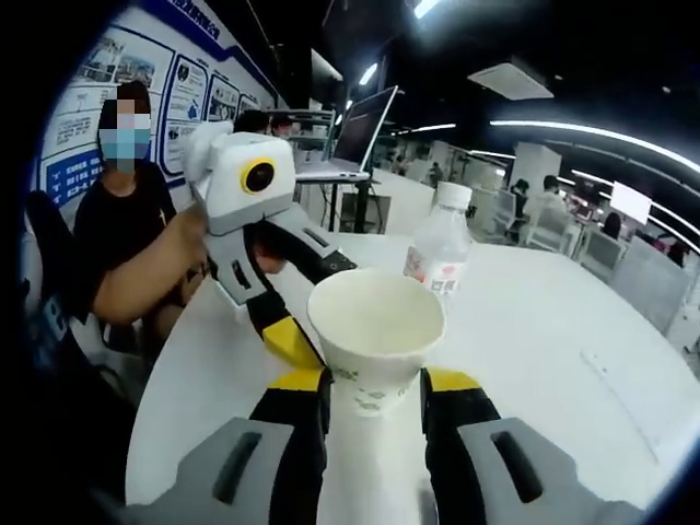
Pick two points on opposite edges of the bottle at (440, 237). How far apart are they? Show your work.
Physical size ≈ 5.4 cm
Opposite edges: (415, 228), (470, 248)
Apparent size = √((470 - 415)² + (248 - 228)²) = 59 px
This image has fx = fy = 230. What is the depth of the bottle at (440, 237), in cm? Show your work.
Distance = focal length × physical size / apparent size = 230 × 5.4 / 59 = 21.1 cm
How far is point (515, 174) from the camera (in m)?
4.126
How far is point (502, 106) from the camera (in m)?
3.084
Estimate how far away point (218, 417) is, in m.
0.135
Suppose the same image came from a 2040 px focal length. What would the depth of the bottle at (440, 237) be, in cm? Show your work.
Distance = focal length × physical size / apparent size = 2040 × 5.4 / 59 = 186.7 cm
